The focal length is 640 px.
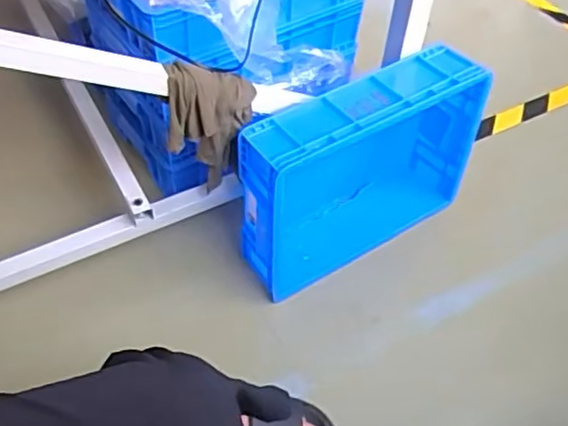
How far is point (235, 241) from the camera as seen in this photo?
1.168 meters

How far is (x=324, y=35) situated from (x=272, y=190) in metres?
0.345

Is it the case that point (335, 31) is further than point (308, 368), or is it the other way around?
point (335, 31)

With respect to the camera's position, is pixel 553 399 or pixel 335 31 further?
pixel 335 31

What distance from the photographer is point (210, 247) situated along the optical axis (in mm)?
1156

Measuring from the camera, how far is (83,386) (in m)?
0.473

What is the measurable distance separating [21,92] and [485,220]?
94.1 cm

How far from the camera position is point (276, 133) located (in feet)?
2.961

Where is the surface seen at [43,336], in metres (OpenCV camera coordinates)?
(-0.378, 0.194, 0.991)

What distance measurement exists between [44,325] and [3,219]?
1.088 ft

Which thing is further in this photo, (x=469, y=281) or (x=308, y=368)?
(x=469, y=281)

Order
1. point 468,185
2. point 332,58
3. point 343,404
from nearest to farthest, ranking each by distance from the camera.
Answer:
point 343,404 → point 332,58 → point 468,185

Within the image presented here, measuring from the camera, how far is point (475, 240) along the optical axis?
1.162 meters

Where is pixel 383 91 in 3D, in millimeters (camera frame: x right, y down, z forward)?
(147, -183, 977)

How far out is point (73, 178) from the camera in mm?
1262

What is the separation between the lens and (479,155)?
130.2cm

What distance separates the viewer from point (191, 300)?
3.442 feet

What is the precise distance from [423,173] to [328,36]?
1.095 ft

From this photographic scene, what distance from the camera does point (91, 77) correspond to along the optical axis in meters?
0.735

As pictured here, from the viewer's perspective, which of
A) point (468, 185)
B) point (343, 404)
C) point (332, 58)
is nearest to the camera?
point (343, 404)

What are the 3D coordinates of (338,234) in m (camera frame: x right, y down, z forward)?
(0.095, 0.037, 1.172)

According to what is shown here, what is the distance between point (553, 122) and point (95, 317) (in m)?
0.995

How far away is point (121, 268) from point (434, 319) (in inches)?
20.33
